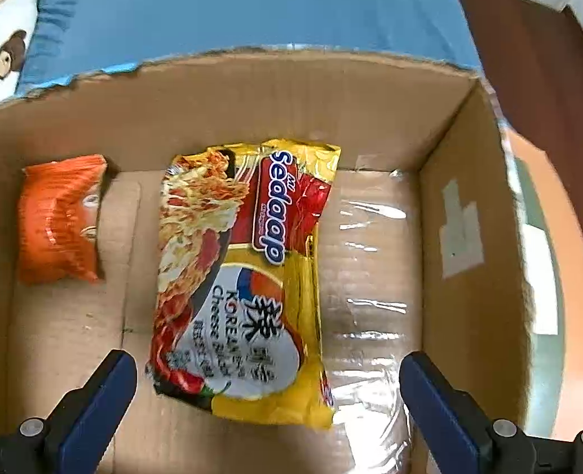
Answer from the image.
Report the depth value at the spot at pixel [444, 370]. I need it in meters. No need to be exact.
0.17 meters.
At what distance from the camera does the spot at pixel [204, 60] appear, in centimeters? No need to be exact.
14 centimeters.
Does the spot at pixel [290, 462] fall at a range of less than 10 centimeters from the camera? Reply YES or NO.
NO.
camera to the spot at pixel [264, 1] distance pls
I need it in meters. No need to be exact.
0.67 meters.
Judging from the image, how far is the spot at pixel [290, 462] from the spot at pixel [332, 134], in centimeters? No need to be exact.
20 centimeters.
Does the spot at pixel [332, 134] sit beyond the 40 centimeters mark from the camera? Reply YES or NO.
NO.
